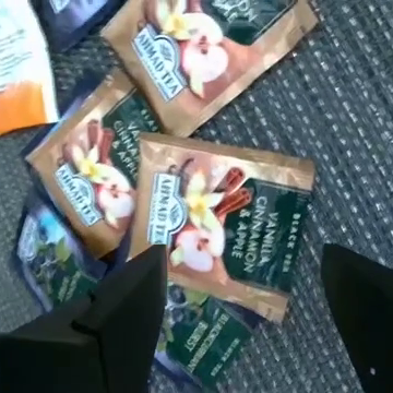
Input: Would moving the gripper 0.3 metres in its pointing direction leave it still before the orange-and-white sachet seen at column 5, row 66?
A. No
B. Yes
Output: A.
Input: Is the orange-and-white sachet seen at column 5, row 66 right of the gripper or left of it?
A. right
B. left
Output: B.
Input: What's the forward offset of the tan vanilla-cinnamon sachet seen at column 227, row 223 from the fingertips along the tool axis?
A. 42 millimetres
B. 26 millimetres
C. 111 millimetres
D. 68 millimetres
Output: A.
